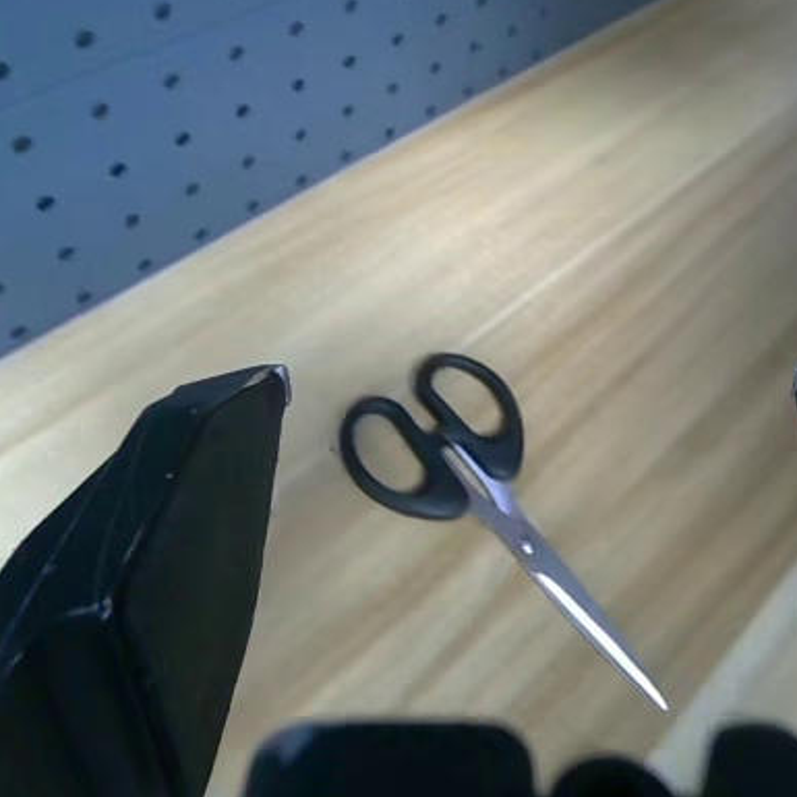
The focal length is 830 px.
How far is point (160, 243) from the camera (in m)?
0.30
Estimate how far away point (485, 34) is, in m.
0.36
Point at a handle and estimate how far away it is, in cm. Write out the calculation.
Pixel: (439, 499)
Opposite edges: (347, 411), (454, 518)
Size in pixels = √((454 − 347)² + (518 − 411)²) = 151 px
Real size ≈ 5.3 cm
Depth = focal length × real size ÷ size in pixels = 830 × 5.3 ÷ 151 = 29.1 cm
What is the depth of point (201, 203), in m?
0.31
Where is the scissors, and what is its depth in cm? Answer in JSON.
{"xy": [470, 464], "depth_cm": 28.6}
